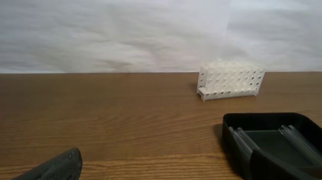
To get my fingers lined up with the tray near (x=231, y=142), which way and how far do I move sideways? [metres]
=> Should be 0.12 metres right.
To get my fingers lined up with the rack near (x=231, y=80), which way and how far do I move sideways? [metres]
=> Should be 0.17 metres right.
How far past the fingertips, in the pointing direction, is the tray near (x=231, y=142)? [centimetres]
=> The tray near (x=231, y=142): 17 centimetres.
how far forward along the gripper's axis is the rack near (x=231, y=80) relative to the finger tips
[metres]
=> That'd be 0.36 metres.
